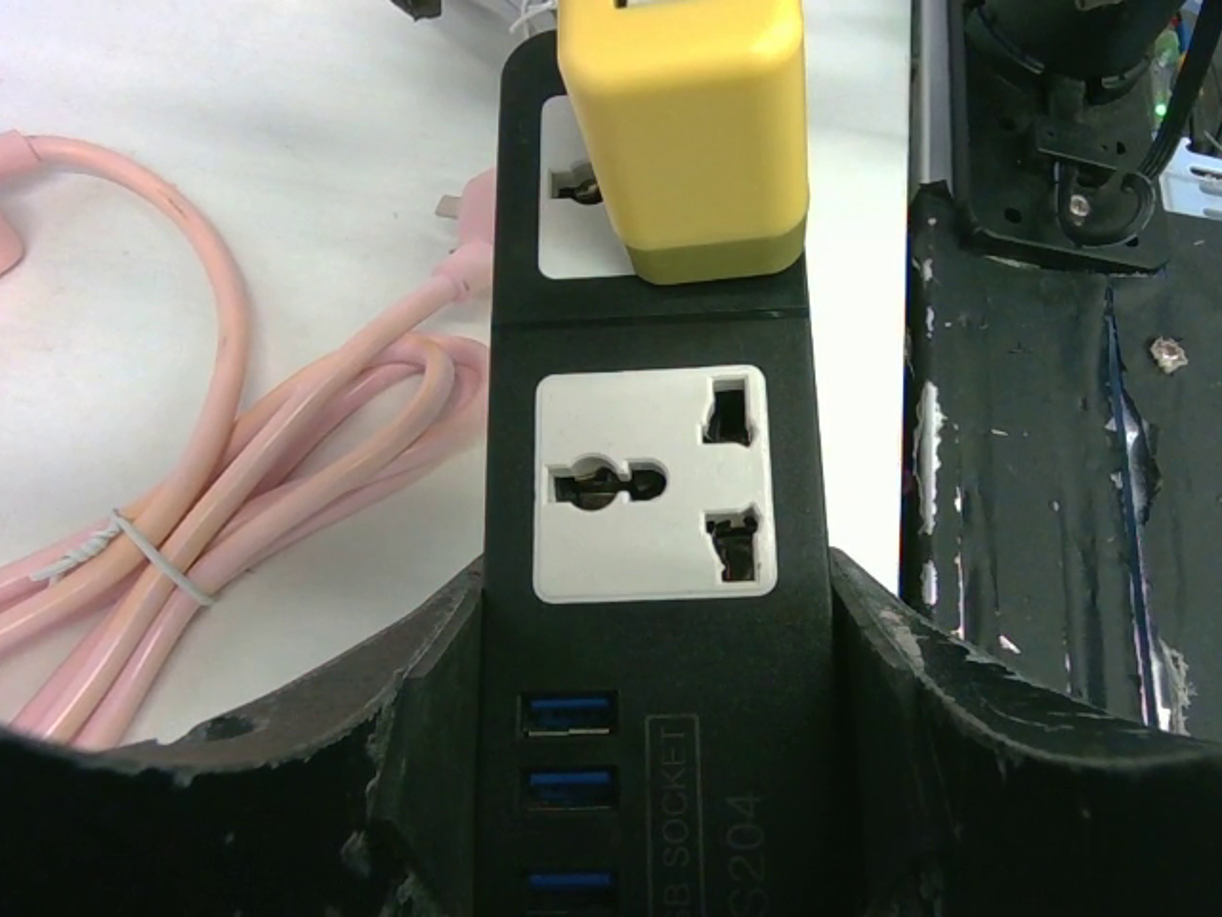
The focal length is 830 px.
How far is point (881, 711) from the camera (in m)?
0.10
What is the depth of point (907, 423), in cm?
24.2
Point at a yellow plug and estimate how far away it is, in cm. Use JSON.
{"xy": [680, 67], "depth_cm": 8.2}
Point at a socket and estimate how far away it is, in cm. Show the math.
Position in the image: (652, 514)
Endpoints: (534, 489), (769, 479)
Apparent span = √((769 − 534)² + (489 − 479)²) = 235 px
Real span ≈ 3.3 cm
Distance = focal length × real span ÷ apparent span = 830 × 3.3 ÷ 235 = 11.7 cm
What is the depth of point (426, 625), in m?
0.10
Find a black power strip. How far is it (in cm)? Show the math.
Position in the image: (663, 782)
Endpoints: (489, 474), (821, 481)
Apparent span = √((821 − 489)² + (481 − 474)²) = 332 px
Real span ≈ 4.7 cm
Distance = focal length × real span ÷ apparent span = 830 × 4.7 ÷ 332 = 11.8 cm
